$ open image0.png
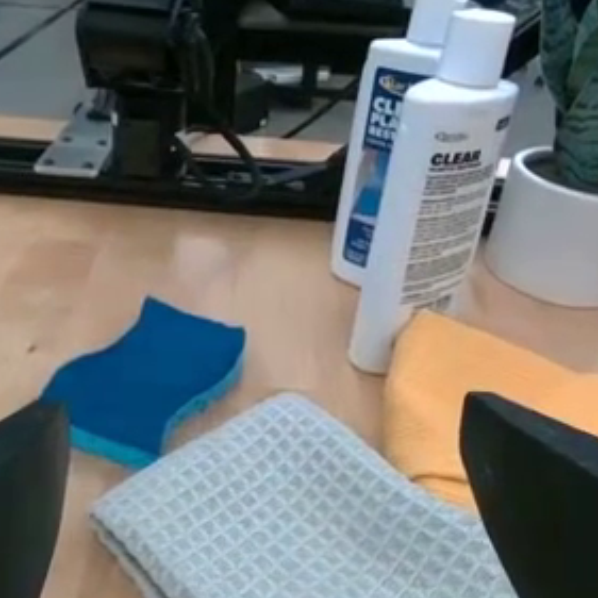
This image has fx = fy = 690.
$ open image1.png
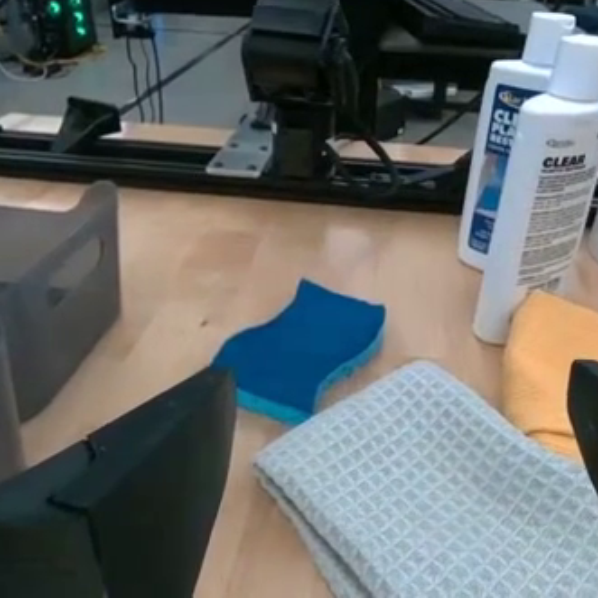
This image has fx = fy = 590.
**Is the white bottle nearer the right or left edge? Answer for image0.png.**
Right

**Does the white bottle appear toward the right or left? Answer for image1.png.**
Right

